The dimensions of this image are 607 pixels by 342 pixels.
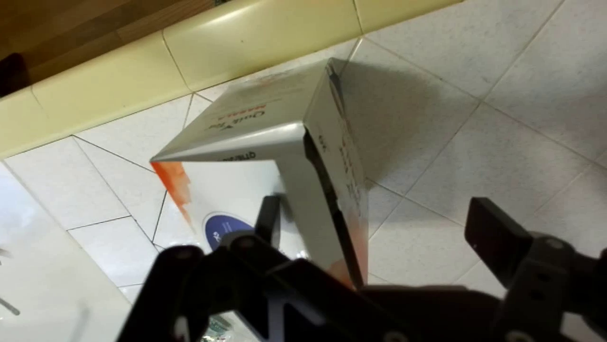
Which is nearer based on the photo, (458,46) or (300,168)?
(300,168)

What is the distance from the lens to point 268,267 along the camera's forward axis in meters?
0.101

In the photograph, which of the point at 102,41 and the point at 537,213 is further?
the point at 102,41

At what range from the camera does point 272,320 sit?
9.8 centimetres

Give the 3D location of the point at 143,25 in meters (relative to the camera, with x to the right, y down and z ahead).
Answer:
(-0.556, -0.503, 1.195)

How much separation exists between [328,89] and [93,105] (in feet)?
0.765

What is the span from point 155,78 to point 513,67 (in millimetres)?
289

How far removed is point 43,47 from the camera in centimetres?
129.9

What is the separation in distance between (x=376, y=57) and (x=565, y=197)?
0.210 meters

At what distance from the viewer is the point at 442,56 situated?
26.2 centimetres

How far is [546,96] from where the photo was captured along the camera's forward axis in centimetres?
26.6

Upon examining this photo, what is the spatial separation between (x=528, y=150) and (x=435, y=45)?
0.398 feet

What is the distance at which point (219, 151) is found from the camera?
177 mm

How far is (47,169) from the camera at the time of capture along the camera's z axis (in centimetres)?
38.9

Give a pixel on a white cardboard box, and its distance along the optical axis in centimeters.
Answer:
[261, 138], 16.9 centimeters

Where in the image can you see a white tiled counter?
(455,171)

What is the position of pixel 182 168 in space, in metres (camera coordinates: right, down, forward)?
(-0.067, -0.002, 0.187)

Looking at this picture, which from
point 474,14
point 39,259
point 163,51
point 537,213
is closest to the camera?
point 474,14

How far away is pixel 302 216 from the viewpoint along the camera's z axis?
18.0 centimetres
